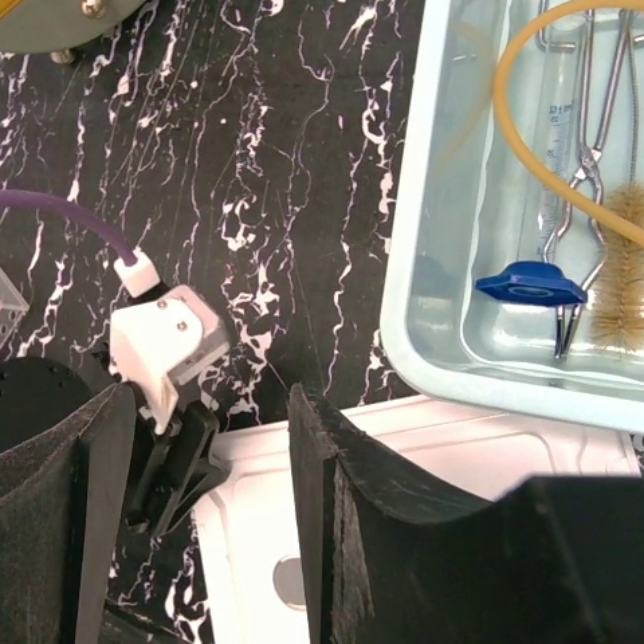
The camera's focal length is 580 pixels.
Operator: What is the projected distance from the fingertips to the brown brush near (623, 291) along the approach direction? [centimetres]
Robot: 13.7 centimetres.
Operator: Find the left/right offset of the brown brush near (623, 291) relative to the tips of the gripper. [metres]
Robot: Right: 0.225 metres.
